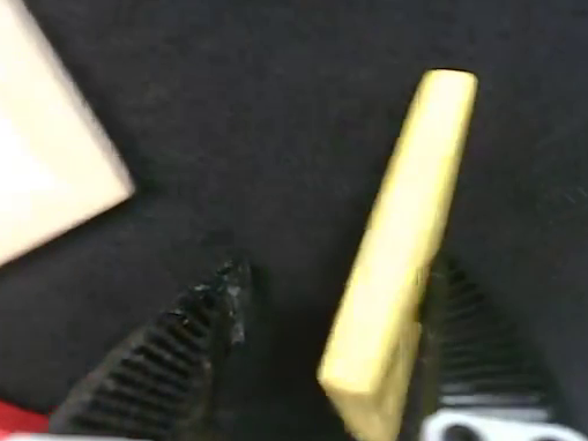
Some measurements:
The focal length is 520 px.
the spot at [16, 158] range from camera: 0.098 m
camera-to-spot at [258, 231] distance: 0.118 m
the spot at [522, 77] depth estimate: 0.118 m
camera-to-spot at [372, 150] distance: 0.116 m
the spot at [16, 158] / the spot at [372, 150] distance: 0.071 m
the spot at [247, 383] camera depth: 0.131 m
